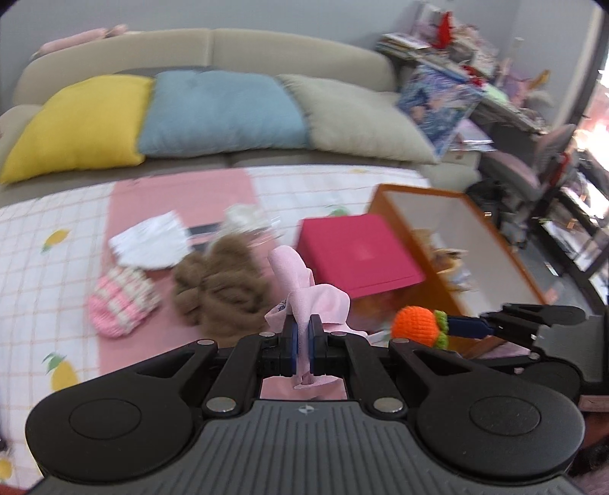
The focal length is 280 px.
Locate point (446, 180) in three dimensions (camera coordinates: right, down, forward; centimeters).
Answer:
(52.4, -27.8, 94.3)

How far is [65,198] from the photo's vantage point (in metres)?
0.415

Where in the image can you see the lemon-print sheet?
(45, 266)

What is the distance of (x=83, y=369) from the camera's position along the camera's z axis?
247 mm

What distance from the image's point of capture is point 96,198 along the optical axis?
1.428 ft

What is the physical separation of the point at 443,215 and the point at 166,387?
592mm

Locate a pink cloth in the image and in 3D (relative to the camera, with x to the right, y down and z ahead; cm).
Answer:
[304, 289], at (-0.1, 1.7, 13.9)

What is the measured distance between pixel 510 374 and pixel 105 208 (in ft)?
1.959

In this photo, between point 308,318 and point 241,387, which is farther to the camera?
point 308,318

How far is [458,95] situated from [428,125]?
6.71 inches

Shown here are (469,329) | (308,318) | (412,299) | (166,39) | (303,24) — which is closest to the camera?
(308,318)

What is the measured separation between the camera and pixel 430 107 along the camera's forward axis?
2.817 ft

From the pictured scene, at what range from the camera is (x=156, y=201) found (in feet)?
1.525

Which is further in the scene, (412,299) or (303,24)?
(303,24)

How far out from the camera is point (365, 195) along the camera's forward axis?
0.616m

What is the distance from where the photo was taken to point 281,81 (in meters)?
0.799

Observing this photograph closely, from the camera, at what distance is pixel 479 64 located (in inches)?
49.04

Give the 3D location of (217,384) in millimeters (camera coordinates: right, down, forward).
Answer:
(-24, 35, 68)

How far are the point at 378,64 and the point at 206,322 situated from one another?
1.501 meters
